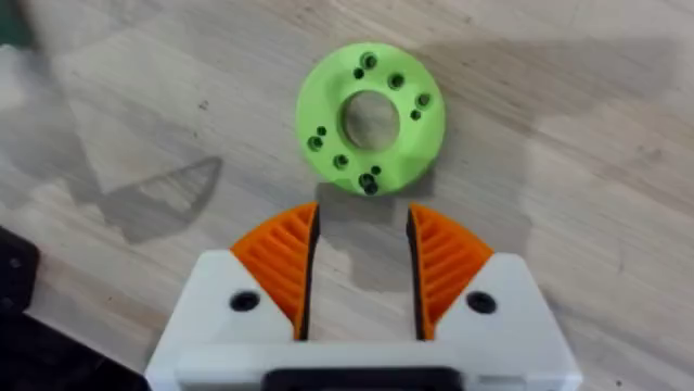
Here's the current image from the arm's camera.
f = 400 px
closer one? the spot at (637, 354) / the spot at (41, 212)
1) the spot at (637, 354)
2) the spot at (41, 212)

1

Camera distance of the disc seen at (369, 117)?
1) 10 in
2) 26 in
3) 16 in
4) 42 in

1

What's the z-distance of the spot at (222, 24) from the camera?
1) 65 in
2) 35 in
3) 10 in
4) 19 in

3

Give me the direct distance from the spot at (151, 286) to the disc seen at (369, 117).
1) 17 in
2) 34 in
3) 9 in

3

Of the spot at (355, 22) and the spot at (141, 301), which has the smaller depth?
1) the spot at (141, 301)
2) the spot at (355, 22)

2

